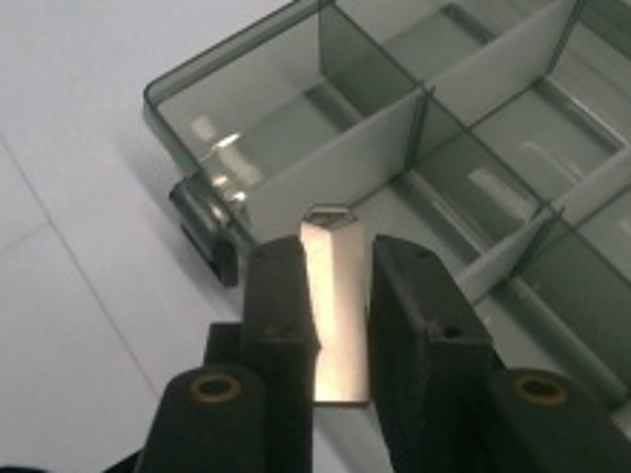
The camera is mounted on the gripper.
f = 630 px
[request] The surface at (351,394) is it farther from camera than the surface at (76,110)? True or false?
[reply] false
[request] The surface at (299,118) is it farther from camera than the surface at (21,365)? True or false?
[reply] true
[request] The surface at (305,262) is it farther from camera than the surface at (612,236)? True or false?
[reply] false
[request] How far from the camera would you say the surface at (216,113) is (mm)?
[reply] Estimated at 209 millimetres.
